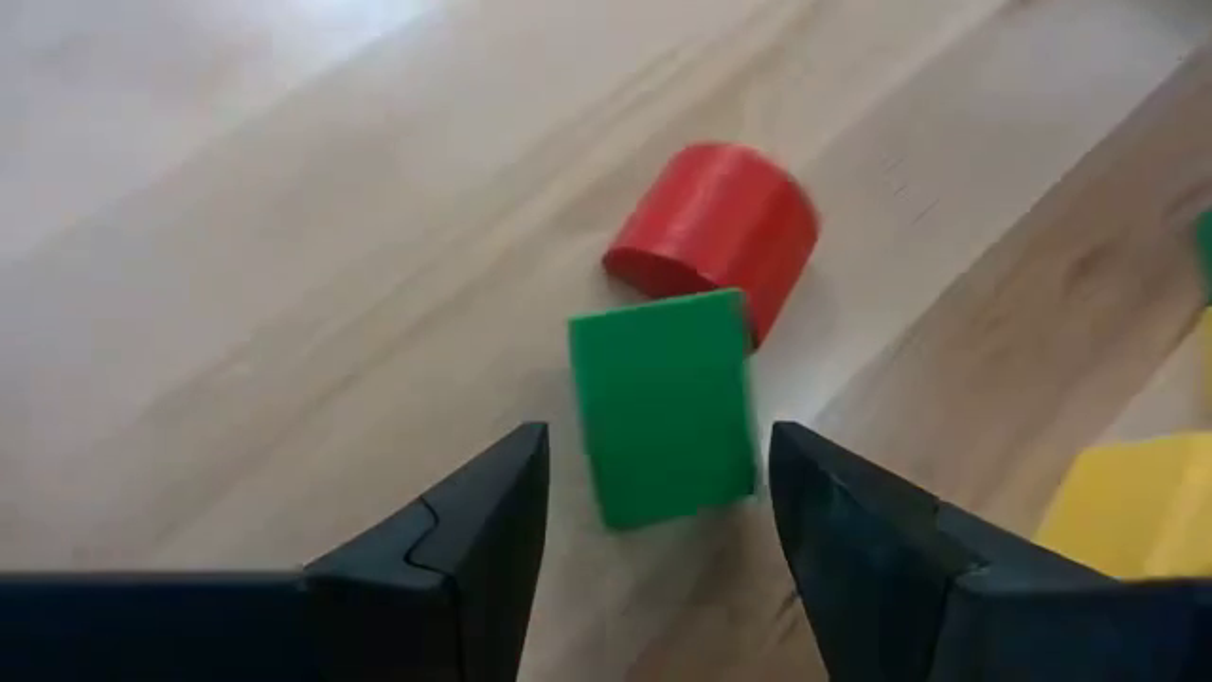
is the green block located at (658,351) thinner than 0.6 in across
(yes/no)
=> no
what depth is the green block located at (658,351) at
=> Looks like 0.103 m.
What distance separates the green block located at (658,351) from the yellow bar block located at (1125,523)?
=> 0.085 m or so.
